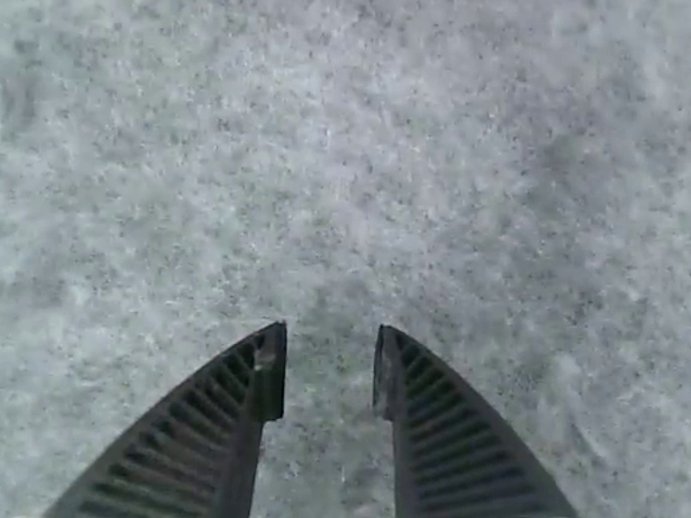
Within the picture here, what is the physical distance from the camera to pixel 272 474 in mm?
138

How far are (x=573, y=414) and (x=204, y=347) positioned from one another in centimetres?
9.1

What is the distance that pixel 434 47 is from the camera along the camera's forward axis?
6.18 inches

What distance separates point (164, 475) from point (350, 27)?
0.116 meters

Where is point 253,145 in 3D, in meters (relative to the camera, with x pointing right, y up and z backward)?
(-0.023, 0.028, -0.148)

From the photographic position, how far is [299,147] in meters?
0.149

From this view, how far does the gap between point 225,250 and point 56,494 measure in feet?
0.208

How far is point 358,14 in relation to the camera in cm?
15.6

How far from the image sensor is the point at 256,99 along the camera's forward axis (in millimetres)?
150

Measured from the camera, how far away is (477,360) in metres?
0.147

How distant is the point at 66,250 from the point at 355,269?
67 mm

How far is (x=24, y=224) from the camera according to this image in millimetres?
139

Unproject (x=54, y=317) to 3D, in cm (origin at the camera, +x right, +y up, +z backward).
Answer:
(-6.5, -1.3, -13.7)

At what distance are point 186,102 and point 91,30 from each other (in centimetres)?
2.9

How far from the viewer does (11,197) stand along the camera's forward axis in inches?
5.49

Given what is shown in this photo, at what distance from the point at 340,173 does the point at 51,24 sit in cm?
7.8

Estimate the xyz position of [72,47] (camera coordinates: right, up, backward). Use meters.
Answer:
(-0.066, 0.051, -0.146)

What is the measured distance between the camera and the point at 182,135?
0.146 meters
